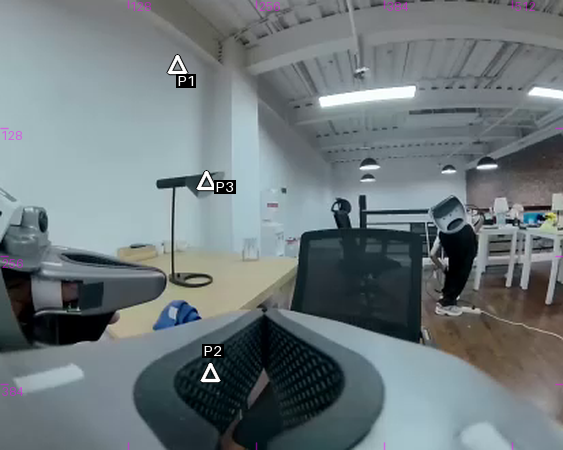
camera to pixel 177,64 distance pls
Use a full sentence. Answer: The depth at pixel 177,64 is 135.3 centimeters.
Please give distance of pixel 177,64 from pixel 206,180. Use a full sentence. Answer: A straight line from pixel 177,64 to pixel 206,180 would be 148.6 centimeters long.
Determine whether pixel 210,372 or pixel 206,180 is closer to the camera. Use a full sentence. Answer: Between pixel 210,372 and pixel 206,180, the one more in the foreground is pixel 210,372.
